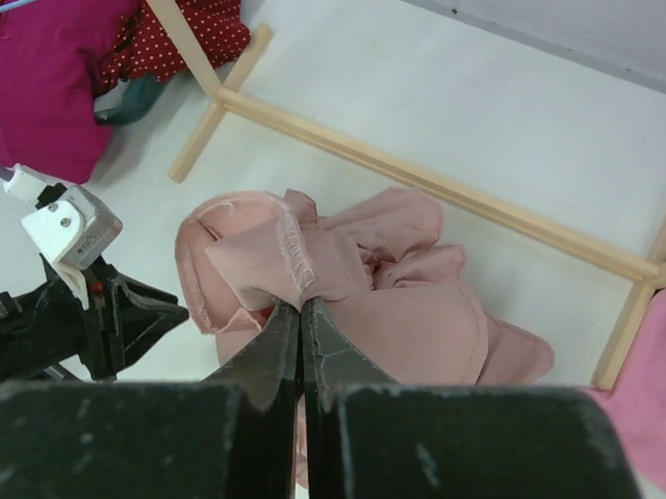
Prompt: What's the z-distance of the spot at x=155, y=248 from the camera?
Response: About 61.3cm from the camera.

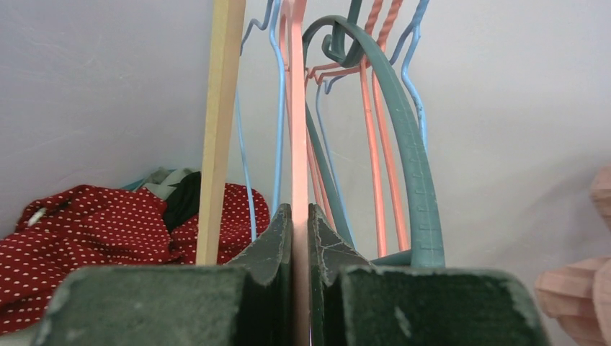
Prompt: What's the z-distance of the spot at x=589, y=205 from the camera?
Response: About 42.7cm from the camera.

